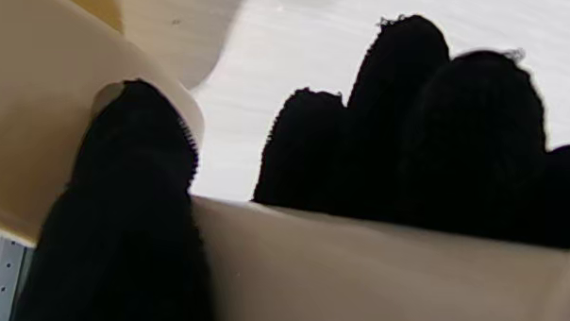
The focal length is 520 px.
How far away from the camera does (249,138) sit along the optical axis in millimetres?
315

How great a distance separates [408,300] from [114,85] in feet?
0.27

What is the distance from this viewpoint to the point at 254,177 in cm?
40.2

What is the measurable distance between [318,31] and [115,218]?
0.13m

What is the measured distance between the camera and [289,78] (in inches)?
9.04

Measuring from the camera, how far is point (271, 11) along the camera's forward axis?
6.98 inches

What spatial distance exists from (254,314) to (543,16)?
5.95 inches

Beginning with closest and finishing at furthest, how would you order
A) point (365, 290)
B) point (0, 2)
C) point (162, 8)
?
point (365, 290)
point (0, 2)
point (162, 8)

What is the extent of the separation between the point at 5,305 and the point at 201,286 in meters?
0.56

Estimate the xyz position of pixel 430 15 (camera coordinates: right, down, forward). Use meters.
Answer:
(0.050, -0.050, 0.170)

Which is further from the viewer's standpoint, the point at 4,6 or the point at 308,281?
the point at 4,6

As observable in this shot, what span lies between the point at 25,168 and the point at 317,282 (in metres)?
0.07

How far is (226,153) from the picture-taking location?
350mm

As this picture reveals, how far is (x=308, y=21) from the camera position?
0.18m

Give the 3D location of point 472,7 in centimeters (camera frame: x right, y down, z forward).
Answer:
(6.3, -5.2, 16.3)

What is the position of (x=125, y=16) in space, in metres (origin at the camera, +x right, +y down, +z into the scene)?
(-0.054, -0.050, 0.188)

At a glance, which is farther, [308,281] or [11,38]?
[11,38]

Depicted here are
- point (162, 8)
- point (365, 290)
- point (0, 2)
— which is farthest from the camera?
point (162, 8)

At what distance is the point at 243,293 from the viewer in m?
0.07

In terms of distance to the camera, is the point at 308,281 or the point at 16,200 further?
the point at 16,200

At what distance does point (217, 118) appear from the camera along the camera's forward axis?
0.28m

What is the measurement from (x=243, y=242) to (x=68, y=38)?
62 millimetres

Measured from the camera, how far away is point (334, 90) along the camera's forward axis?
23.7 centimetres
